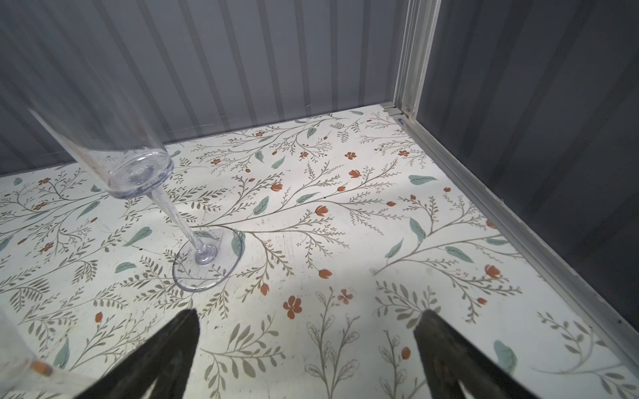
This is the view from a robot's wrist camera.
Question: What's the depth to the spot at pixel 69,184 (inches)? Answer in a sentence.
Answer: In this image, the depth of the spot at pixel 69,184 is roughly 14.3 inches.

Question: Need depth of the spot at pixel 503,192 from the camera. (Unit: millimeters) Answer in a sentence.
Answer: The distance from the camera to the spot at pixel 503,192 is 292 millimeters.

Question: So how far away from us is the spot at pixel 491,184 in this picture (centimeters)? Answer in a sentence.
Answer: The estimated depth of the spot at pixel 491,184 from the camera is 30.9 centimeters.

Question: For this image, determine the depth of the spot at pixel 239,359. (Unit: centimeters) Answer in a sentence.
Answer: Seen from the camera, the spot at pixel 239,359 lies at a depth of 17.1 centimeters.

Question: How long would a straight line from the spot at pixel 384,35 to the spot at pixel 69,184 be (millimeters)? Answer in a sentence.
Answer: The real-world distance between the spot at pixel 384,35 and the spot at pixel 69,184 is approximately 582 millimeters.

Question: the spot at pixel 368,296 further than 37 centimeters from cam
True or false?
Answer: False

